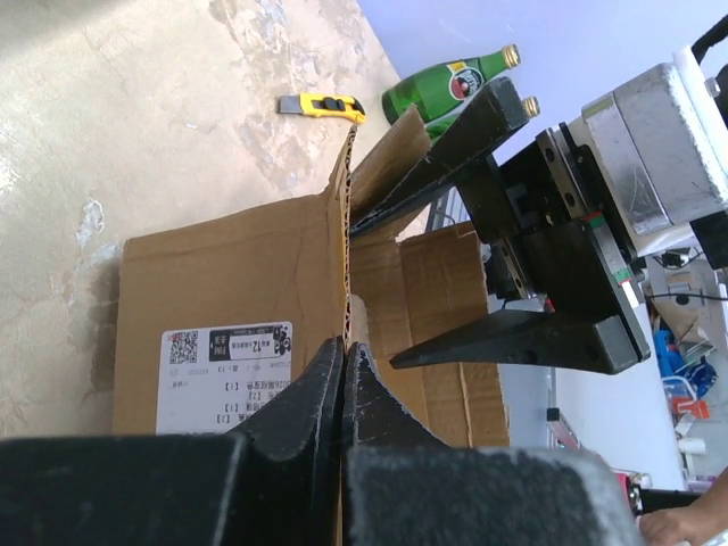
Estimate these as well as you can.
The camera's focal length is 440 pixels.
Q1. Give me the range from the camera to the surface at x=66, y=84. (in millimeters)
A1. 273 millimeters

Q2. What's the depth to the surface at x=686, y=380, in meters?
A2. 2.529 meters

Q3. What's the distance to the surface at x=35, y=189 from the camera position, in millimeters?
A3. 247 millimeters

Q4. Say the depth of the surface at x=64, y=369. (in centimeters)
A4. 24.0 centimeters

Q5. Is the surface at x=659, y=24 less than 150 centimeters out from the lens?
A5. Yes

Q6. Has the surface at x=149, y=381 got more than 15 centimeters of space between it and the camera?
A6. Yes

